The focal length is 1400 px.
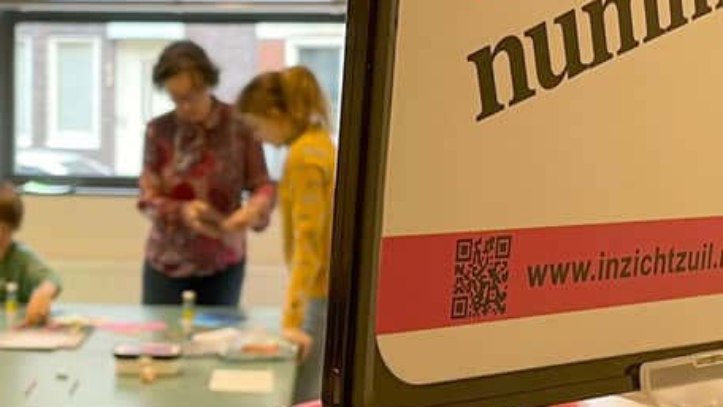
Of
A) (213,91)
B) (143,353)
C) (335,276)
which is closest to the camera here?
(335,276)

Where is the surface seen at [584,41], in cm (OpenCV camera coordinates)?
(8, -6, 53)

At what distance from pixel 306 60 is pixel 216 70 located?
1.10 metres

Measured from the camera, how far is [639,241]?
56 centimetres

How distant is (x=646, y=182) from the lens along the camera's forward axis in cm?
56

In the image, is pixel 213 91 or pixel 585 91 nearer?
pixel 585 91

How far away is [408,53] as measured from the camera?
1.56 feet

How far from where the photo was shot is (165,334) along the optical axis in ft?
12.6

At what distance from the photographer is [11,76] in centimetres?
561

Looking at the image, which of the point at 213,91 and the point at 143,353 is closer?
the point at 143,353

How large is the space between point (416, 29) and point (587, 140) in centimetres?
10

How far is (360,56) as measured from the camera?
465 mm

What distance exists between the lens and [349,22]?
0.47m

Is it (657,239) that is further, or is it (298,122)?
(298,122)

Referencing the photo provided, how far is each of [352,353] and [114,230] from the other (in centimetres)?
509

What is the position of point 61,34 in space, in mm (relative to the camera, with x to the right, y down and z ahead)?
(-1214, -691, 5612)

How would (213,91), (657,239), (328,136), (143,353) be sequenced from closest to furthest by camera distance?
(657,239) < (143,353) < (328,136) < (213,91)

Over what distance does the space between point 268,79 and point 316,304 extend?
63 centimetres

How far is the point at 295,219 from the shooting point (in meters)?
3.78

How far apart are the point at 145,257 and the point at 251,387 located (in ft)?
5.91

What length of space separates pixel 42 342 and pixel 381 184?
325cm

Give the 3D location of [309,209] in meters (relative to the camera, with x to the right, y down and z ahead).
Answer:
(-0.14, 0.02, 3.74)

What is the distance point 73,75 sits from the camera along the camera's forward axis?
5654 millimetres
